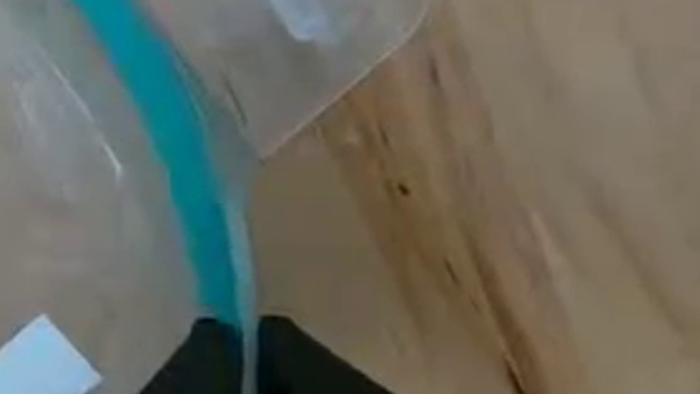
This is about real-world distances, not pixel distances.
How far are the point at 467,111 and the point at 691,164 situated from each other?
29 millimetres

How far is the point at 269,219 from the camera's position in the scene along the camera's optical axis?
0.376 ft

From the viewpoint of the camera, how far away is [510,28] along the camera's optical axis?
0.370 ft

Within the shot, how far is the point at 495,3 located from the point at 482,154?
0.064 feet

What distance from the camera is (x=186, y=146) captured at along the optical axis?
0.107 metres

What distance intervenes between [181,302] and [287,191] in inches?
0.90

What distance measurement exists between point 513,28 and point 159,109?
4.7cm

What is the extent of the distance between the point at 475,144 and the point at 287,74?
27 mm

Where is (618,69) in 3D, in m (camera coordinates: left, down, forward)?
(-0.033, -0.016, 0.114)

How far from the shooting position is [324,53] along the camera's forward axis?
0.112 m

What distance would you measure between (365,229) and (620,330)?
0.036 m

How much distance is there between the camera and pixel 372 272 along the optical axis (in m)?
0.116

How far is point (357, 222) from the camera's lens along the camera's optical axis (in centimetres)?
11.5

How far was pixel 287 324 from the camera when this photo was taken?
0.336 ft

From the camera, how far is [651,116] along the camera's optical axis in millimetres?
115

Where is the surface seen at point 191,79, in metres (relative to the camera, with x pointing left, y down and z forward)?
(0.022, -0.016, 0.112)

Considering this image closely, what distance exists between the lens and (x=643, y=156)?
11.5 cm

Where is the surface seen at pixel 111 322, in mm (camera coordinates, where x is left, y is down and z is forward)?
(36, 19, 119)
